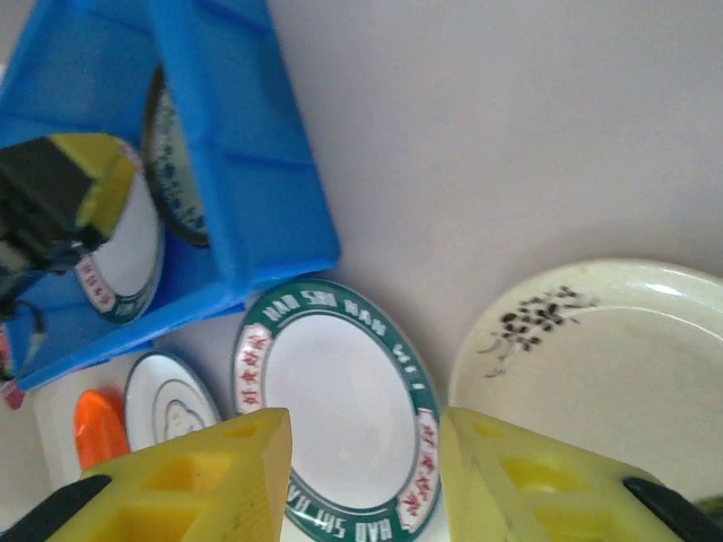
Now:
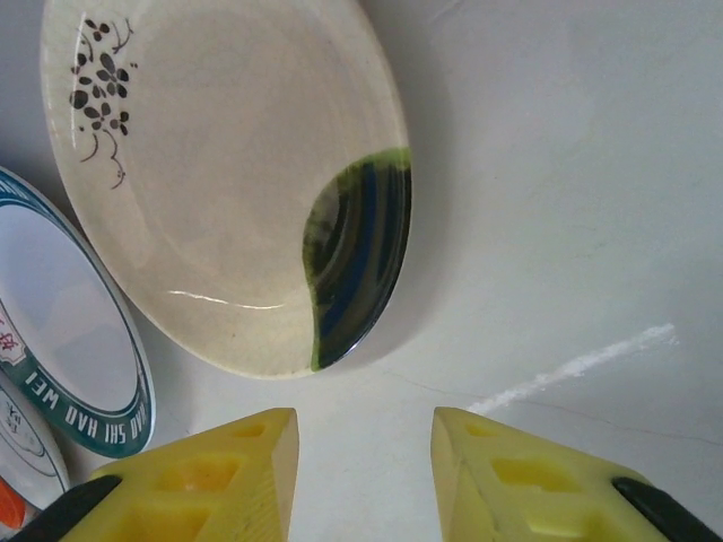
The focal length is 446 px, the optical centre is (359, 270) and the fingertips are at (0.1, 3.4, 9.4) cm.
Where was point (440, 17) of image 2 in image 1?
out of view
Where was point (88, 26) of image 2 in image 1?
[560, 288]
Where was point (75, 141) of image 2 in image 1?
[482, 339]
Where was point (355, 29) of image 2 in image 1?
out of view
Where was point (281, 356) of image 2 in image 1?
out of view
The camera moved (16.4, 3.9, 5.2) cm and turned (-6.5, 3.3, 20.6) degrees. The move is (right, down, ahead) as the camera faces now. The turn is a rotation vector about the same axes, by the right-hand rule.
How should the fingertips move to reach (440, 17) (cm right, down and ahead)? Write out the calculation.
In image 1: out of view, so can't triangulate
Depth ≈ 10.8 cm
Right of the camera = (x - centre x) * depth / focal length = (440 - 359) * 10.8 / 446 = 2.0 cm
Down from the camera = (y - centre y) * depth / focal length = (17 - 270) * 10.8 / 446 = -6.1 cm
Offset = (right, down, depth) - fingertips = (2.0, -6.1, 10.8) - (0.1, 3.4, 9.4) = (1.9, -9.5, 1.4) cm
Between the fingers? no
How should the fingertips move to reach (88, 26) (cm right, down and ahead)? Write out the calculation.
In image 1: (560, 288)
Lens distortion: small
Corrected for the turn = (560, 288) rotated by (6.5, -3.3, -20.6) degrees = (517, 172)
Shift in x = 517 - 88 = 429 px
Pixels from centre = 517 - 359 = 158 px
Depth = (focal length * move right - pixels from centre * move ahead) / shift = (446 * 16.4 - 158 * 5.2) / 429 = (7314.4 - 821.6) / 429 = 6492.8 / 429 = 15.1 cm
Right of the camera ≈ -9.3 cm
Down from the camera ≈ -8.4 cm
Offset = (right, down, depth) - fingertips = (-9.3, -8.4, 15.1) - (0.1, 3.4, 9.4) = (-9.4, -11.8, 5.7) cm
Between the fingers? no
